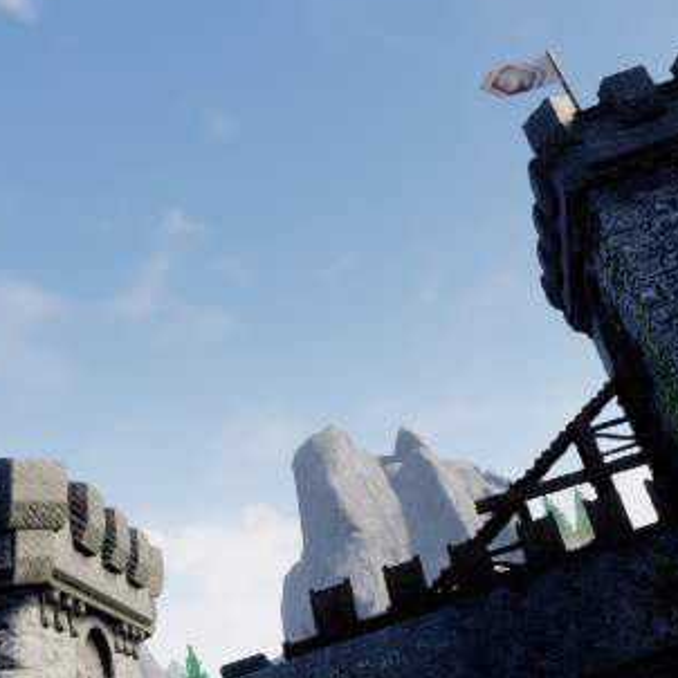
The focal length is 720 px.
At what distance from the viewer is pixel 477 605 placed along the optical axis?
18437 mm

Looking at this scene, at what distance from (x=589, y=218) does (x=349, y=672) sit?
47.7 ft

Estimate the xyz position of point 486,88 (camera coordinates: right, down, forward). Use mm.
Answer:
(5386, -8966, 24831)

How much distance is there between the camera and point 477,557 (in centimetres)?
1989

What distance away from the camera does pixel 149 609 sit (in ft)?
94.3

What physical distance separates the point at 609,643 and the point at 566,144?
14.1m

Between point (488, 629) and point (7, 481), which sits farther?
point (7, 481)

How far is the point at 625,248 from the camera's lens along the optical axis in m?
19.6

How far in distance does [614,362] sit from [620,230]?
6.42 m

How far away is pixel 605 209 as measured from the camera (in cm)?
2037

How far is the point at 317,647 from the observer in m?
20.0

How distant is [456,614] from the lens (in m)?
18.5

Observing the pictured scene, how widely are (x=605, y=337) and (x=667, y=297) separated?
6.55m

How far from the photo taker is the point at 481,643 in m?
18.0

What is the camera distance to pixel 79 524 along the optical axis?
22.4 meters

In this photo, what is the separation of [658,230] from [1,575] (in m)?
19.5

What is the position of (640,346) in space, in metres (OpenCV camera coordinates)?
(9.25, 0.21, 20.48)

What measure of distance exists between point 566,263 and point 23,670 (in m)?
20.3

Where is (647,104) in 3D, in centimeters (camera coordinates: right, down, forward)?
(947, -720, 2035)
